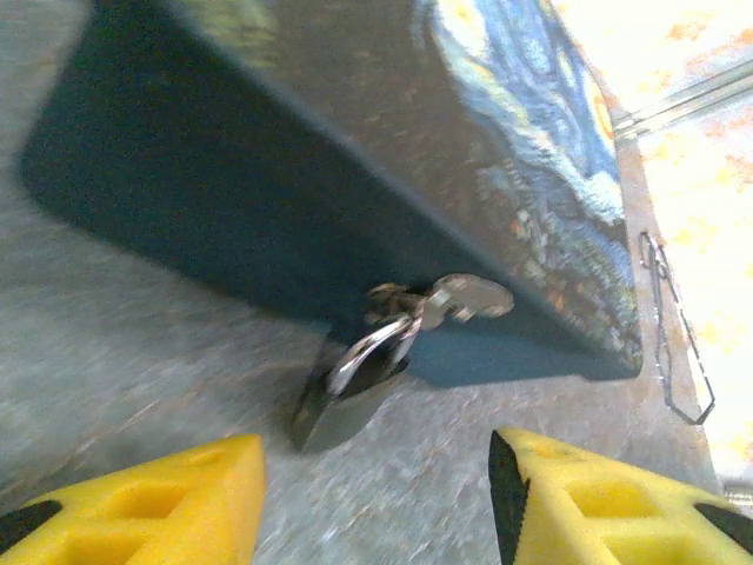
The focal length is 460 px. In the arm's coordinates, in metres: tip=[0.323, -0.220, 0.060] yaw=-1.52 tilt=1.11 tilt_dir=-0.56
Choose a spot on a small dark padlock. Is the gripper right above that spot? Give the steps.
Small dark padlock: pixel (344, 399)
Spot straight below the gripper: (245, 457)
Error right in the picture ≈ 0.011 m
Error up in the picture ≈ 0.014 m
Picture right, in the arm's axes = (cos(yaw), sin(yaw)) = (cos(-1.52), sin(-1.52)) = (0.051, -0.999)
Picture up, in the arm's axes = (-sin(yaw), cos(yaw)) = (0.999, 0.051)
Move = error right × picture right + error up × picture up = 0.011 × (0.051, -0.999) + 0.014 × (0.999, 0.051) = (0.015, -0.010) m
Target = tip + move = (0.323, -0.220) + (0.015, -0.010) = (0.338, -0.230) m
Distance to move = √(0.015² + (-0.010)²) = 0.018 m
Lined up (within 0.02 m)? 0.018 < 0.02, so yes
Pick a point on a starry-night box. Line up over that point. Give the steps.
Starry-night box: pixel (354, 141)
Spot straight below the gripper: (245, 457)
Error right in the picture ≈ -0.034 m (as if seen from straight overhead; perspective puts the point's pixel right of the landing spot)
Error up in the picture ≈ 0.044 m
Picture right, in the arm's axes = (cos(yaw), sin(yaw)) = (cos(-1.52), sin(-1.52)) = (0.051, -0.999)
Picture up, in the arm's axes = (-sin(yaw), cos(yaw)) = (0.999, 0.051)
Move = error right × picture right + error up × picture up = -0.034 × (0.051, -0.999) + 0.044 × (0.999, 0.051) = (0.042, 0.036) m
Target = tip + move = (0.323, -0.220) + (0.042, 0.036) = (0.365, -0.184) m
Distance to move = √(0.042² + 0.036²) = 0.055 m
Already lined up (within 0.02 m)? 0.055 ≥ 0.02, so no
